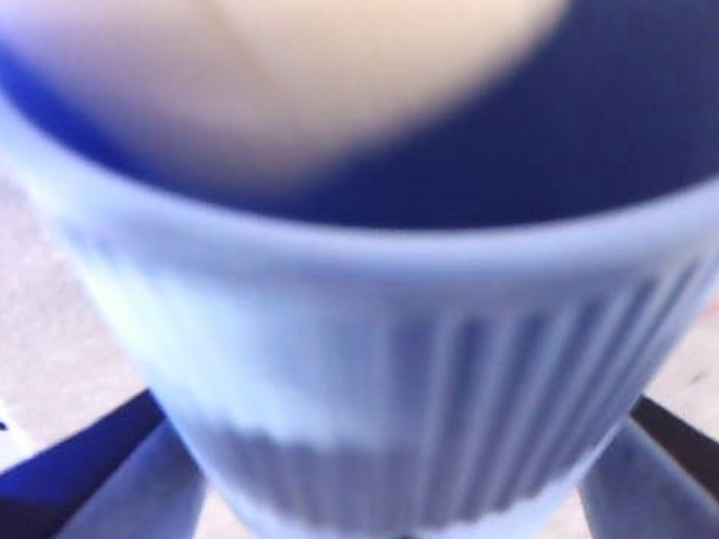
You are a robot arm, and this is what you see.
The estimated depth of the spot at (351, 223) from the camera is 12.7 centimetres.
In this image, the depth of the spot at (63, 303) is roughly 18.4 centimetres.
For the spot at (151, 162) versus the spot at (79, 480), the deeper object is the spot at (151, 162).
